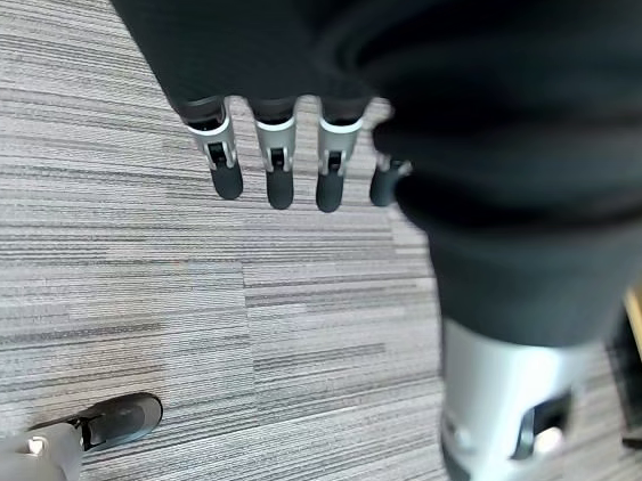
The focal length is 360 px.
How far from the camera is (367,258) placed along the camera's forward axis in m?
0.76

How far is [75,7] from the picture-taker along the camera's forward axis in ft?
2.22

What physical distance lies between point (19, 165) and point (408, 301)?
73.6cm

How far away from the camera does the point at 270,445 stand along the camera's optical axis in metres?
0.59

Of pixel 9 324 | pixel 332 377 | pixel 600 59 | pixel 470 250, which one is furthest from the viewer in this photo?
pixel 332 377

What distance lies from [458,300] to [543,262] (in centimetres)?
2.3

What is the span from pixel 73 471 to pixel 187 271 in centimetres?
31.4

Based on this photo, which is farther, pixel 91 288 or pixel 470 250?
pixel 91 288

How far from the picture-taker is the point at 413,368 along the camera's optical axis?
2.402 feet

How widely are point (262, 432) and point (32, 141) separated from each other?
601mm

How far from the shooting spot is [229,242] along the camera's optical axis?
0.66 meters

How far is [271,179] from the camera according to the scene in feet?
0.56

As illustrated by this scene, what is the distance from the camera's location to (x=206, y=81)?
81mm

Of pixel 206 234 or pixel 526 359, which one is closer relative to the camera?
pixel 526 359

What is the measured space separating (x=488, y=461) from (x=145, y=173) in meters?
0.67

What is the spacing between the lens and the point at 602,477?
880mm

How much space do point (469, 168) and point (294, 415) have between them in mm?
648

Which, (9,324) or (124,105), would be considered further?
(124,105)

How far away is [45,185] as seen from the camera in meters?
0.58

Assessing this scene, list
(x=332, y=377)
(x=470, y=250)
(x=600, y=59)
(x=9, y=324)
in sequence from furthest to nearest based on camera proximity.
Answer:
(x=332, y=377) → (x=9, y=324) → (x=470, y=250) → (x=600, y=59)

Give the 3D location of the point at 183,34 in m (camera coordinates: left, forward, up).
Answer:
(0.025, 0.069, 0.038)

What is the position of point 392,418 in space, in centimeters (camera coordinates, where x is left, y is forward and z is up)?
(-14.3, 68.1, -35.7)

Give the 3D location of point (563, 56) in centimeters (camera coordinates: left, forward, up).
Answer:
(-2.9, 4.3, 2.2)
